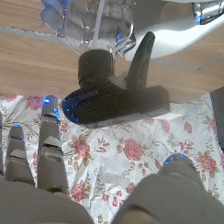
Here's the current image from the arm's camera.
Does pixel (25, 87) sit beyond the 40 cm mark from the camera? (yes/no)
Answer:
yes
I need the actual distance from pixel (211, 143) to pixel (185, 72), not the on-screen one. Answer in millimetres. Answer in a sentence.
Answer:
In the real scene, pixel (211, 143) and pixel (185, 72) are separated by 411 mm, point to point.
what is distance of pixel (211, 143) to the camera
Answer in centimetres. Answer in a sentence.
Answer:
Seen from the camera, pixel (211, 143) lies at a depth of 98.8 cm.
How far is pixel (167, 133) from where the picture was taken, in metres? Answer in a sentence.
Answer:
From where the picture was taken, pixel (167, 133) is about 0.964 m away.
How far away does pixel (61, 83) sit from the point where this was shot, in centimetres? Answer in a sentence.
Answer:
The distance between the lens and pixel (61, 83) is 59.8 cm.
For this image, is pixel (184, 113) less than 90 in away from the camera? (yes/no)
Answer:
yes
